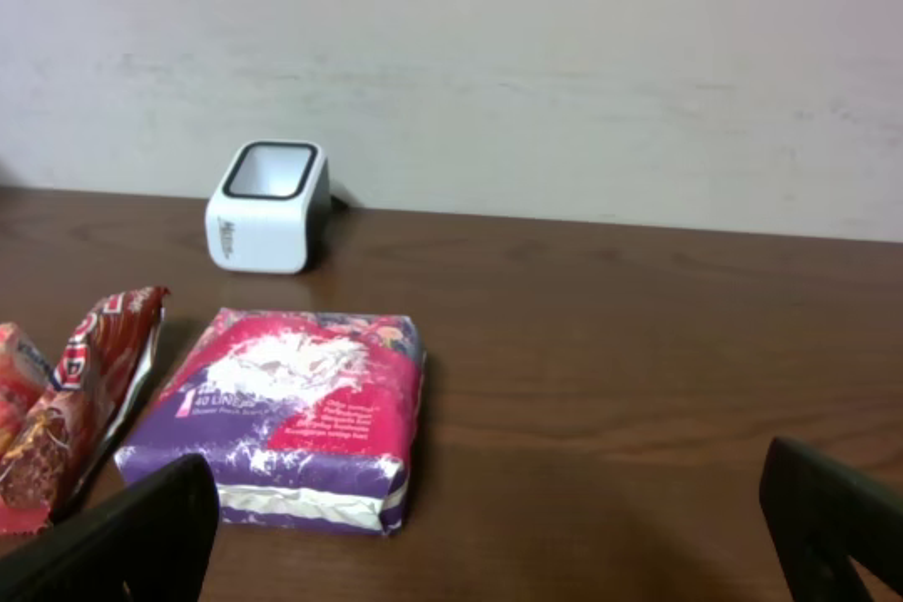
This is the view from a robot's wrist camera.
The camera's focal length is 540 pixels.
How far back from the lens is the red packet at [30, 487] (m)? 0.254 m
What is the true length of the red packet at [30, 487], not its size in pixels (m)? 0.143 m
